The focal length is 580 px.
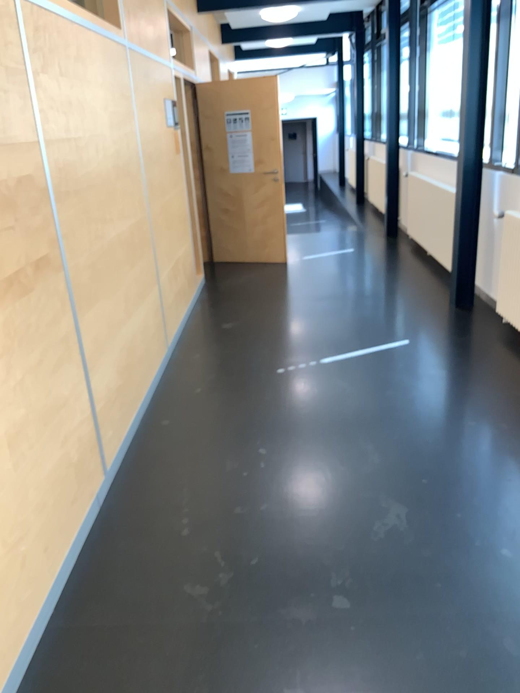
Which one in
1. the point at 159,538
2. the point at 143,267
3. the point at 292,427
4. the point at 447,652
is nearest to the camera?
the point at 447,652

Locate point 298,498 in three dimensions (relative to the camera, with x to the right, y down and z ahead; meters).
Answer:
(0.17, 0.71, 2.59)

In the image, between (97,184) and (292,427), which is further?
(292,427)

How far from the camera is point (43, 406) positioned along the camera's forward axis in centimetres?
209

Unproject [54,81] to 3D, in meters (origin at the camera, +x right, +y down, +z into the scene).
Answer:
(-0.82, -1.03, 2.34)

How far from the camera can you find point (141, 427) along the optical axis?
10.9 ft

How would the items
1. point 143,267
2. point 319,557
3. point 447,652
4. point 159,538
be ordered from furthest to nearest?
point 143,267 → point 159,538 → point 319,557 → point 447,652

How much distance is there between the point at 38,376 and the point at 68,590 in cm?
81

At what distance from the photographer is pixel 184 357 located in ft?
14.0

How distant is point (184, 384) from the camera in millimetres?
3834

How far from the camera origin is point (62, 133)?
2408 mm

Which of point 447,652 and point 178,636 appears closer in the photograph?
point 447,652

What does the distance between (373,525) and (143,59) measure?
3.40 m

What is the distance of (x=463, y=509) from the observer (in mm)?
2441

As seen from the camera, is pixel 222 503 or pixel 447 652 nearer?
pixel 447 652

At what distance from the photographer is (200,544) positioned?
234 cm

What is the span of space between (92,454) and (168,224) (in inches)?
103

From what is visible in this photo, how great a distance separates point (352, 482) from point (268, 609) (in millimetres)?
828

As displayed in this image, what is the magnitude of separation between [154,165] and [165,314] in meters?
1.10

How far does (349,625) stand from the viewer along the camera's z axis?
6.29 ft

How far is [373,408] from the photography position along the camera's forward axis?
335 cm

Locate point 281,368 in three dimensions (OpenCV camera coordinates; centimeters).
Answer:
(16, 20, 398)

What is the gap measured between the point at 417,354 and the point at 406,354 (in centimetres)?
7
